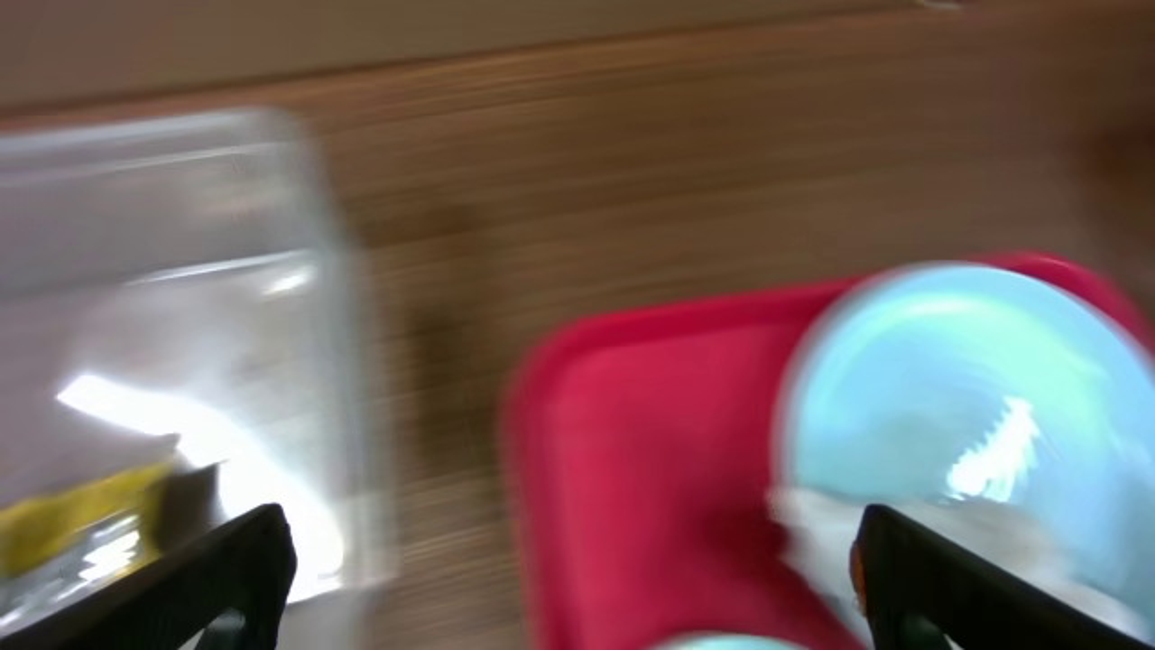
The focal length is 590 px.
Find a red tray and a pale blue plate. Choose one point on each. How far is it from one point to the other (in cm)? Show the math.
Red tray: pixel (643, 396), depth ~ 27.3 cm
Pale blue plate: pixel (971, 390), depth ~ 27.5 cm
Gap in the image plane ~ 15.6 cm
Depth gap = 27.5 - 27.3 = 0.2 cm
Total distance = sqrt(gap in the image plane**2 + depth gap**2) = sqrt(15.6**2 + 0.2**2) = 15.6 cm
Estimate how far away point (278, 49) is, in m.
0.30
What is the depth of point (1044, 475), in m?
0.27
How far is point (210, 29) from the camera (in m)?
0.30
